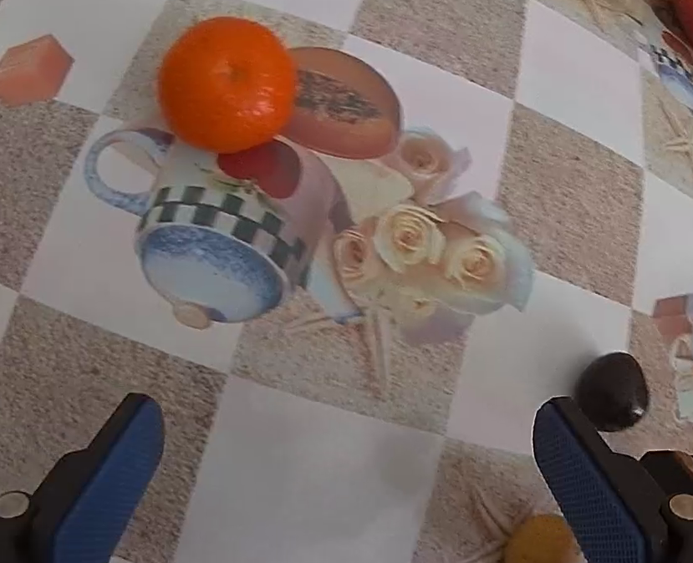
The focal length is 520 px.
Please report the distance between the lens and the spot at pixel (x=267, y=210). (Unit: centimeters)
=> It's roughly 14.8 cm from the lens.
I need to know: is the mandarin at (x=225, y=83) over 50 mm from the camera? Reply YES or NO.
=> YES
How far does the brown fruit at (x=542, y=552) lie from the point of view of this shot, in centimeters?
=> That's 12.6 cm.
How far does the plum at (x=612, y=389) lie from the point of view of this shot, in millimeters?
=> Approximately 145 mm.
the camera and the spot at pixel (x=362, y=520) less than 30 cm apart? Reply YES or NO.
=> YES
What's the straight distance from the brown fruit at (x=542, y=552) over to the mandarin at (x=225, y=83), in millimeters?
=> My estimate is 155 mm.
